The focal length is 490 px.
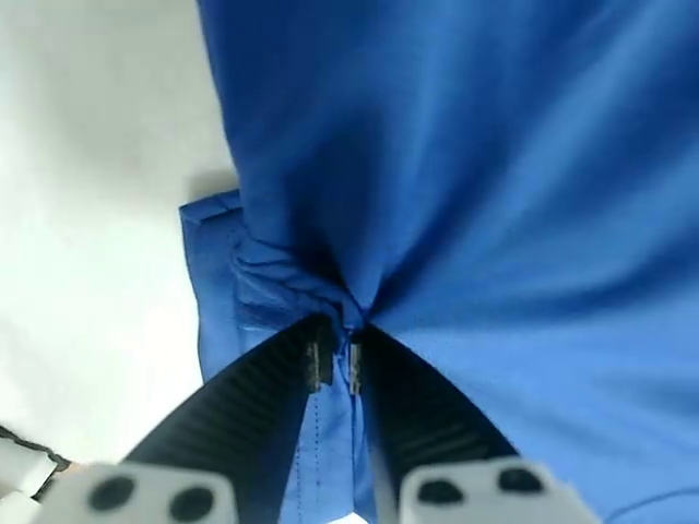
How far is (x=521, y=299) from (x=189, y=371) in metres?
0.11

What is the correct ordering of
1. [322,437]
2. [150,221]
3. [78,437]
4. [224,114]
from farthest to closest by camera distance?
[78,437]
[322,437]
[150,221]
[224,114]

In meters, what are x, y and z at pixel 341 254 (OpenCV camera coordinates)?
(-0.005, -0.002, 0.124)

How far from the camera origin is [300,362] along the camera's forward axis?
11.2 cm

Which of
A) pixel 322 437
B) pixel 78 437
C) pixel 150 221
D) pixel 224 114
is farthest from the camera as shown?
pixel 78 437

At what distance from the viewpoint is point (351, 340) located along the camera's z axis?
127mm

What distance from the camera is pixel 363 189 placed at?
0.374 feet

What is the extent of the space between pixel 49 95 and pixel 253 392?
82mm

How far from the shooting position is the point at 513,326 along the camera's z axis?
12.9 cm

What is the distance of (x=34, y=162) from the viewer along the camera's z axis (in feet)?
0.41

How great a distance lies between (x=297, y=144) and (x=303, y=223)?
0.78 inches

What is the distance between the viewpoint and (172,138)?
0.11m

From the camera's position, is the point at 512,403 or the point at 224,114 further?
the point at 512,403

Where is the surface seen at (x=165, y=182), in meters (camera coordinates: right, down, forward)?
(-0.048, -0.019, 0.120)

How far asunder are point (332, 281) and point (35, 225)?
3.33 inches

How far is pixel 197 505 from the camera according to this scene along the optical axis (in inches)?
2.80

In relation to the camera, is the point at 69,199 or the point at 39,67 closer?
the point at 39,67

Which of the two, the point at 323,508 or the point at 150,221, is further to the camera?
the point at 323,508

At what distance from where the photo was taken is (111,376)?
0.558 feet

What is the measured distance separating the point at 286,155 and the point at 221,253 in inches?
1.28

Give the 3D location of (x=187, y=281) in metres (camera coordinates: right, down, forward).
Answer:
(-0.048, 0.005, 0.136)

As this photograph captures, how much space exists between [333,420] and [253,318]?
0.137 ft

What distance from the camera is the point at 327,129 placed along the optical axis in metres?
0.11
